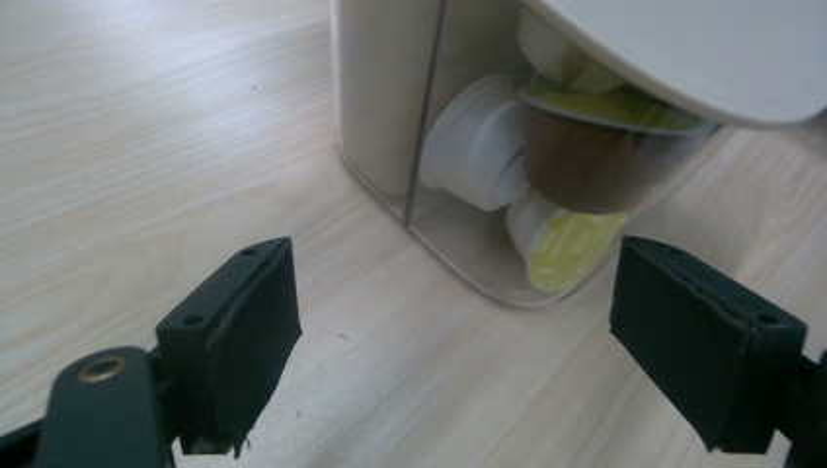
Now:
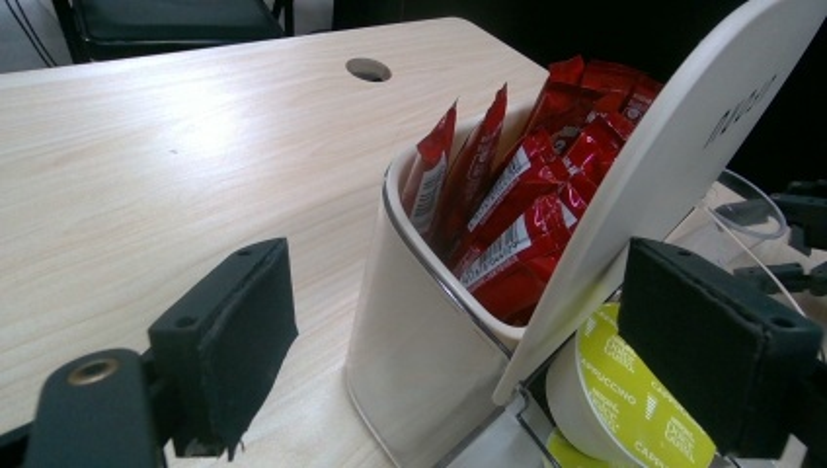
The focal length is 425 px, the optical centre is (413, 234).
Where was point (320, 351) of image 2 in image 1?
[312, 131]
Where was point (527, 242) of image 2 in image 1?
out of view
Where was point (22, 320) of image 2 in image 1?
[23, 100]
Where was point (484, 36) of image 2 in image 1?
out of view
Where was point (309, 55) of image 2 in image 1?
out of view
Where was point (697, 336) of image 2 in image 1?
on the gripper
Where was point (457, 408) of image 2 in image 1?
[419, 30]
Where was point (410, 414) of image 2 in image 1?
[387, 108]
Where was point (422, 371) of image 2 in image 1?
[386, 20]
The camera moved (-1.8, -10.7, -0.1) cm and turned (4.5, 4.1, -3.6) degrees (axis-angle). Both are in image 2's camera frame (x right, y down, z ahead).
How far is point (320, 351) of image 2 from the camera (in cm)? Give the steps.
Match in image 1: (312, 131)
Lens distortion: small
With the camera's turn undone = (312, 131) rotated by (-4.5, -4.1, 3.6) degrees = (287, 157)
Shift in y = 157 - 351 = -194 px
Pixels from centre = 157 - 234 = -77 px
Depth = (focal length · move down - pixels from centre · move ahead) / shift = (425 · (-10.7) - (-77) · (-0.1)) / (-194) = (-4547.5 - 7.7) / (-194) = -4555.2 / (-194) = 23.5 cm
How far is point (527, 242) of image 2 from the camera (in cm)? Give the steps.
Match in image 1: out of view, so can't triangulate
Depth by eye ≈ 11.9 cm
